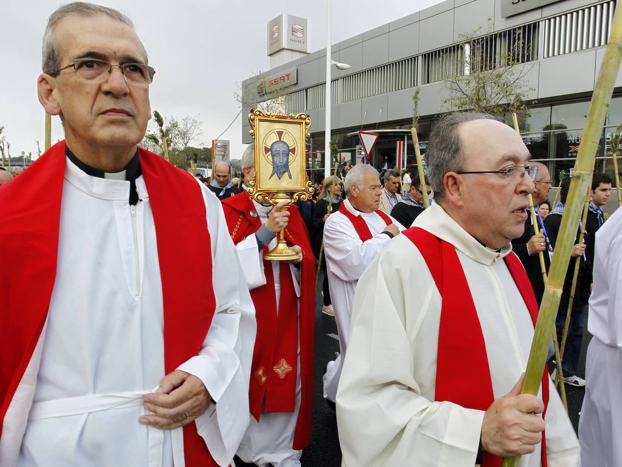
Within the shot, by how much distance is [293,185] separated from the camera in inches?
131

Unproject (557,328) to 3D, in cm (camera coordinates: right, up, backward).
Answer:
(263, -102, -517)

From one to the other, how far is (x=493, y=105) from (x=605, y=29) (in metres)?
5.17

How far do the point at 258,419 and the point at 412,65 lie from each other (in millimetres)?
21606

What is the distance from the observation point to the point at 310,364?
11.5ft

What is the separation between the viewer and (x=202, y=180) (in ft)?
44.3

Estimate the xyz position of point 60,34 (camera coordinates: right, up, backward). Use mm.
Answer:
(-752, 598, -1430)

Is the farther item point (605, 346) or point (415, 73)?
point (415, 73)

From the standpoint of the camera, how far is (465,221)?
174 centimetres

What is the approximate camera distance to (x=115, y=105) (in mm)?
1442

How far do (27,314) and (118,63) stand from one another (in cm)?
78

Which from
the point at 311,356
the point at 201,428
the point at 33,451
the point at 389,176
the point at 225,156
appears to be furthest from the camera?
the point at 225,156

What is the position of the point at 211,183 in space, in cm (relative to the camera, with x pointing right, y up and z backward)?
(-166, 83, -794)

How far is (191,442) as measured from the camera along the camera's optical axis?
156cm

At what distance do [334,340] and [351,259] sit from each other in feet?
8.13

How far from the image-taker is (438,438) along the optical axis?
4.62 feet

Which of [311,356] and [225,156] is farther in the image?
[225,156]

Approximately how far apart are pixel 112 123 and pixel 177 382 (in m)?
0.82

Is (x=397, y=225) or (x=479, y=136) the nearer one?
(x=479, y=136)

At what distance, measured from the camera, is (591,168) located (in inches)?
36.8

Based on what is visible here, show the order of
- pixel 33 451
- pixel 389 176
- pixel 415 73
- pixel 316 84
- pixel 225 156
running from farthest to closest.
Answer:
pixel 316 84
pixel 415 73
pixel 225 156
pixel 389 176
pixel 33 451

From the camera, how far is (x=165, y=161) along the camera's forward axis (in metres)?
1.83

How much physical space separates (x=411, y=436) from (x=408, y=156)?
2272cm
